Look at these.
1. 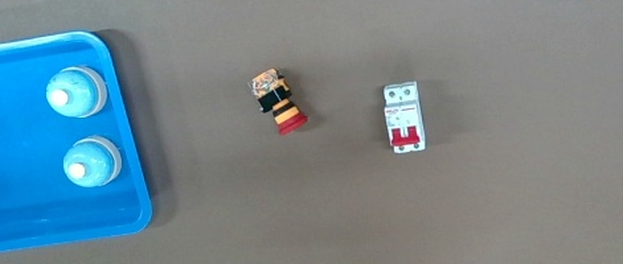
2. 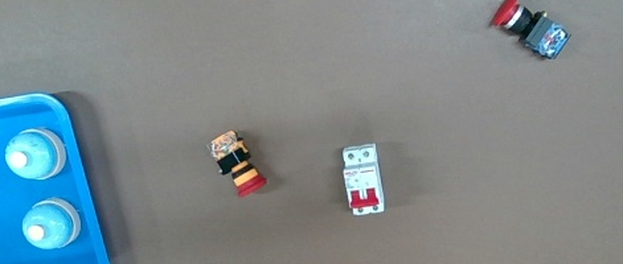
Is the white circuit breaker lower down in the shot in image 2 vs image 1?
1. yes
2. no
1
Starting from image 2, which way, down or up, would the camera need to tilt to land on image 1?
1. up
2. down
2
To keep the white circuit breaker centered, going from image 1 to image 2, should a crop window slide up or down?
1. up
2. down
2
